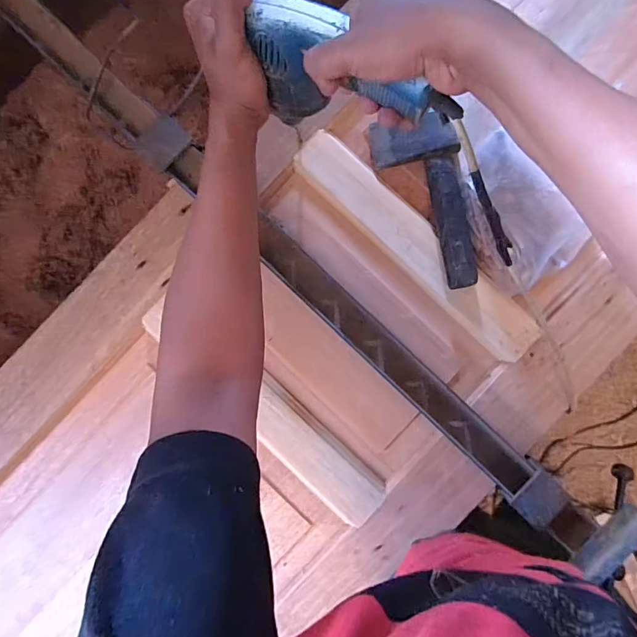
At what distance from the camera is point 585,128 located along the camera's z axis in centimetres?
19.9

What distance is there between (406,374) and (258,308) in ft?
0.975

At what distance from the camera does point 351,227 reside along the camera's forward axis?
0.608m

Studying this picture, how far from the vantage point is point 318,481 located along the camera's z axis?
2.107 feet

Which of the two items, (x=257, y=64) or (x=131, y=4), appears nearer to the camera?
(x=257, y=64)

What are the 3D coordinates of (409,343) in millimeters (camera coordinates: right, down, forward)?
(128, 29, 607)

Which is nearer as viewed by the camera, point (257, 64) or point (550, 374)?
point (257, 64)

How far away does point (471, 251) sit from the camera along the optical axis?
563 mm

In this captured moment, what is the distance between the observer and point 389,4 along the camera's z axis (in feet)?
0.791

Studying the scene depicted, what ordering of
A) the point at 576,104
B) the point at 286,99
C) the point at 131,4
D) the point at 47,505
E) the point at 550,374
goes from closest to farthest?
the point at 576,104 < the point at 286,99 < the point at 550,374 < the point at 47,505 < the point at 131,4

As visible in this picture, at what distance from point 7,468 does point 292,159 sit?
23.71 inches

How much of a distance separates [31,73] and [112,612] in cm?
141.1

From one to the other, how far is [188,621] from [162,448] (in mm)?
99

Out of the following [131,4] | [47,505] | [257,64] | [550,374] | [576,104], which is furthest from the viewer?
[131,4]

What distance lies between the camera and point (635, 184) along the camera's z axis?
189mm

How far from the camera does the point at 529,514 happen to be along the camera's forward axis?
1.879 ft

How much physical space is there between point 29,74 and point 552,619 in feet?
5.053

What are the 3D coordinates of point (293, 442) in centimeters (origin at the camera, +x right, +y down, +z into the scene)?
(-3.1, 16.6, 64.1)

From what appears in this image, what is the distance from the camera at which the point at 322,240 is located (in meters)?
0.606

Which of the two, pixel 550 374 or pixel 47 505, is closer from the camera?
pixel 550 374

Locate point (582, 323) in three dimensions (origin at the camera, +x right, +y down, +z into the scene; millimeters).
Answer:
(361, 3, 580)

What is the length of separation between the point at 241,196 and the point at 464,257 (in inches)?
12.75

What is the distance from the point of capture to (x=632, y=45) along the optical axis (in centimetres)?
55.6
